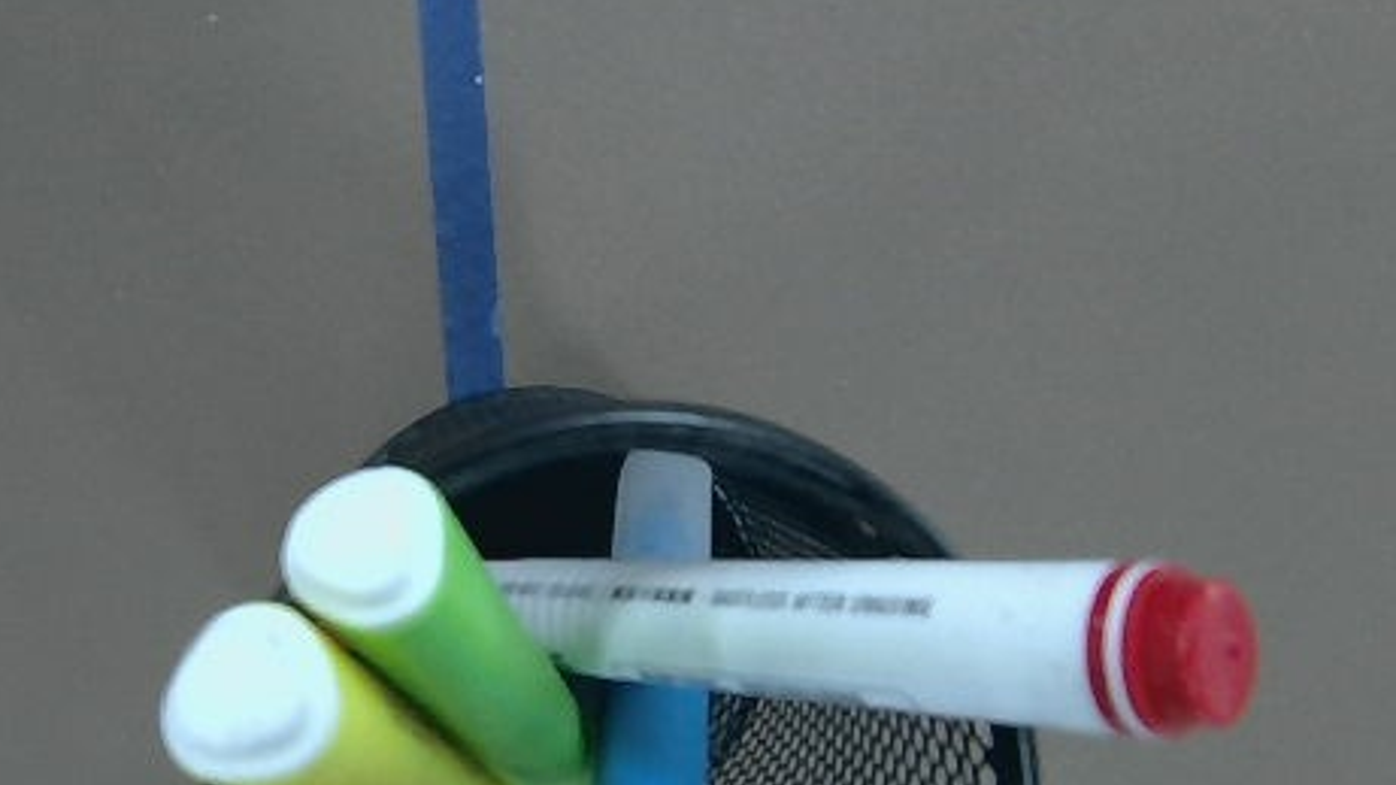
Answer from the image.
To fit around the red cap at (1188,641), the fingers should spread 0.014 m.
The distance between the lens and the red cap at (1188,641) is 0.115 m.
